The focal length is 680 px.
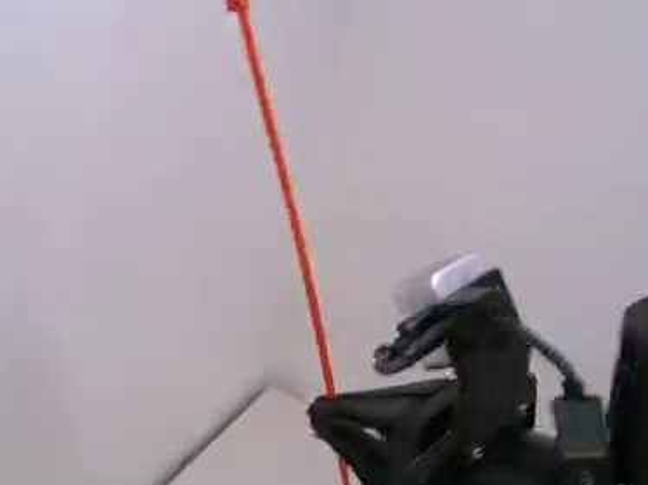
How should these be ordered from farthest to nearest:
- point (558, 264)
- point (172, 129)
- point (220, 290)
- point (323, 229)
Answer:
point (323, 229) → point (558, 264) → point (220, 290) → point (172, 129)

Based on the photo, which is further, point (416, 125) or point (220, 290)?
point (416, 125)

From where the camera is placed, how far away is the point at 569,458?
0.820 feet

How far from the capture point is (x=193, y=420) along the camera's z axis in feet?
2.86

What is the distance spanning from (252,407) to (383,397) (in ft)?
2.45

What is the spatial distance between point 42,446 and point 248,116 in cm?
40.4

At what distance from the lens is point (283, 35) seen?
76.9cm

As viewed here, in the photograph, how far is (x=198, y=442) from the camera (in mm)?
910

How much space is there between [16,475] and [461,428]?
1.456 ft

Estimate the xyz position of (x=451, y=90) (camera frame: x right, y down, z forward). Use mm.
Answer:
(160, -191, 889)

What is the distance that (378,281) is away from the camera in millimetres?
996

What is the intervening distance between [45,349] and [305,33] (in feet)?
1.58

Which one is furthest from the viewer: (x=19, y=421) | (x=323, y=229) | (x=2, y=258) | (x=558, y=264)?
(x=323, y=229)

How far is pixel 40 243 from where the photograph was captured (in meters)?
0.50

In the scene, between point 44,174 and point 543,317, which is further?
point 543,317

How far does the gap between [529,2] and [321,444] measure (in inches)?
25.60

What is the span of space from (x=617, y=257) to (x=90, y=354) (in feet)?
2.09

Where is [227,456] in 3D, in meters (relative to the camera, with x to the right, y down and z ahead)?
(-0.134, 0.298, 0.919)

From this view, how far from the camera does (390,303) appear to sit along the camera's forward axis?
1.00 m

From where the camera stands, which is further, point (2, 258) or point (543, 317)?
point (543, 317)

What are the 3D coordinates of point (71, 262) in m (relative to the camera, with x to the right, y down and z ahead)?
(-0.209, 0.016, 0.545)

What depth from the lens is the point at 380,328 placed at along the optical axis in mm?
1014

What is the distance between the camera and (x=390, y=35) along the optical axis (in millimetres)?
899
